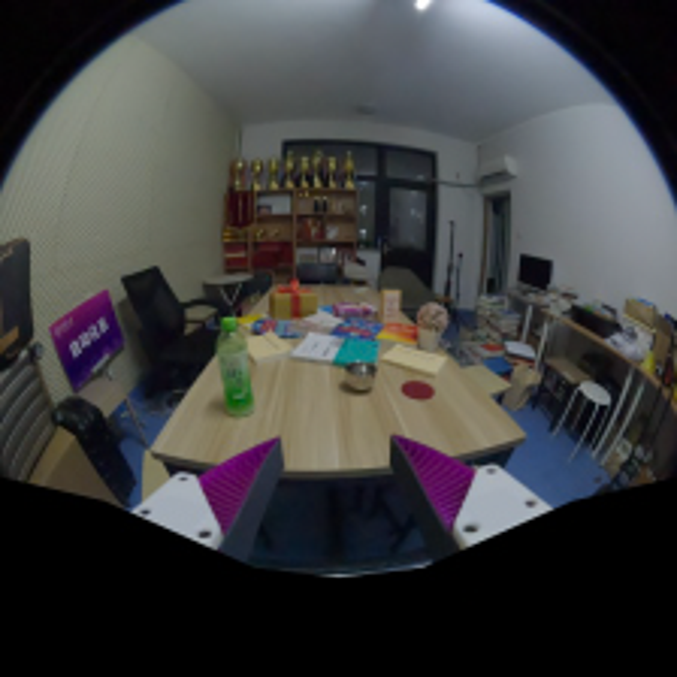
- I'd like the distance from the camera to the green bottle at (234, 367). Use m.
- Approx. 0.496 m.
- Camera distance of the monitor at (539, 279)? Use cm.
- Approx. 223.5 cm.
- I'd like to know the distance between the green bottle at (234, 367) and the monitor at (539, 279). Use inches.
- Approx. 120.2 in.
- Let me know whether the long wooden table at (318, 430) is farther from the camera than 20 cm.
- Yes.
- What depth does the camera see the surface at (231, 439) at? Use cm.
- Approx. 48.1 cm.
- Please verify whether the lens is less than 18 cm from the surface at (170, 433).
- No.
